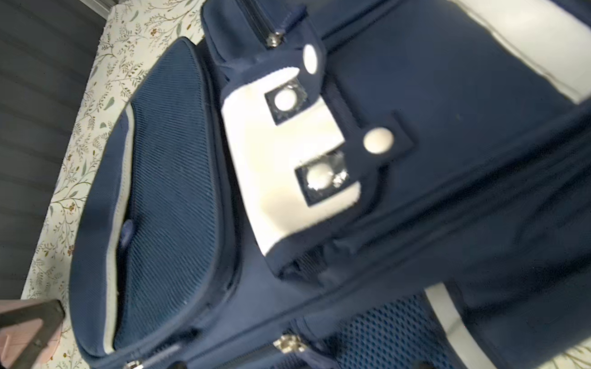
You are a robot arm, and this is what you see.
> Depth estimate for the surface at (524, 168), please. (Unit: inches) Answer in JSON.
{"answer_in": 5.0}
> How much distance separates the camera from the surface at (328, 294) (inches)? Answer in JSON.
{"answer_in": 5.6}
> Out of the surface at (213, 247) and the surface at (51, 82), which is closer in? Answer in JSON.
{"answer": "surface at (213, 247)"}
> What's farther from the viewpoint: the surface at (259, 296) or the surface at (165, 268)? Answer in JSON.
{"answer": "surface at (165, 268)"}
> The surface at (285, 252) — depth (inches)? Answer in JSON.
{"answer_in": 5.7}
